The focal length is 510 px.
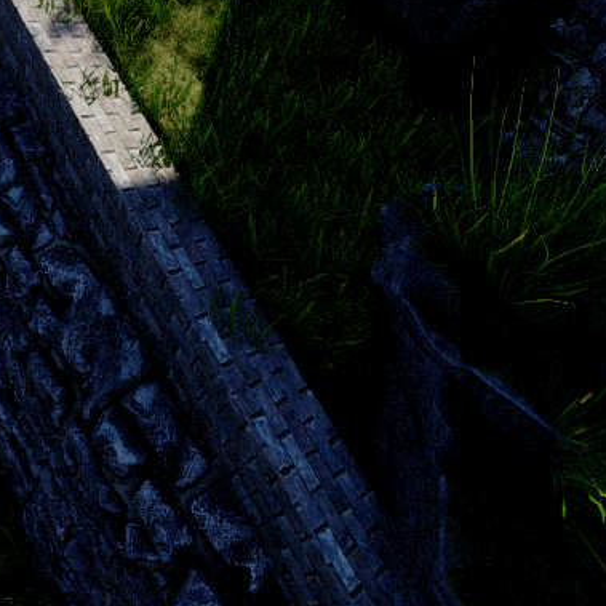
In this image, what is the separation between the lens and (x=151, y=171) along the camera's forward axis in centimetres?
392

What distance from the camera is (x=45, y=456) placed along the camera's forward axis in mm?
5178

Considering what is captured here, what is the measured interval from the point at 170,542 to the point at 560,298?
3116 mm

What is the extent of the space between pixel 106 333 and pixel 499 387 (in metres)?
3.19

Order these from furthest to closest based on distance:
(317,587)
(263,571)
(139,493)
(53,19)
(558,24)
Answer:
(558,24) → (53,19) → (139,493) → (263,571) → (317,587)

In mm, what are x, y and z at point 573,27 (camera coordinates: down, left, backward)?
(-2648, -2598, -4558)

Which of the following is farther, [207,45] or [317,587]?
[207,45]

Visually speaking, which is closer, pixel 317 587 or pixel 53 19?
pixel 317 587

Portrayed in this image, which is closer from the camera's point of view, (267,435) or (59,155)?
(267,435)

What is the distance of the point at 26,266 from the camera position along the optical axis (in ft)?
15.1

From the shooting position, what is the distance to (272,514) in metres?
3.39

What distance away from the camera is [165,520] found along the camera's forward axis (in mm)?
3891

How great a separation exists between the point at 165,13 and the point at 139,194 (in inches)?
91.4

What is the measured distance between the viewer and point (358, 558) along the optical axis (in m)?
3.09

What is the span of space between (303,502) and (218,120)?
10.6ft

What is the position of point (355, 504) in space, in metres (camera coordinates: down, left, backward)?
(1.22, -0.33, -3.24)

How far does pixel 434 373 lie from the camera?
3.21 metres

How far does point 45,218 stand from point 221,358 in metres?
2.43

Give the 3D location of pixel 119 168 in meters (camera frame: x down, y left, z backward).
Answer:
(-1.02, 1.36, -3.83)

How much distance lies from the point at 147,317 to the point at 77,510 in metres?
1.84

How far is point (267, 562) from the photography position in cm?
370

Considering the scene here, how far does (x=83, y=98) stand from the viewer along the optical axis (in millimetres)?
4035

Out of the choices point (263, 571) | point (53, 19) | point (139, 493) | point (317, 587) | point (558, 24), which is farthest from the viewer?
point (558, 24)
